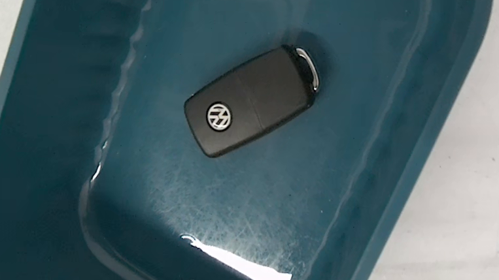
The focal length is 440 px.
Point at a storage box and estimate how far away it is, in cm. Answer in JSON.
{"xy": [29, 139], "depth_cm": 20.6}
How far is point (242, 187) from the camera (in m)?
0.236
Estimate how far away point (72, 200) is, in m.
0.244
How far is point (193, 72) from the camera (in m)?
0.236
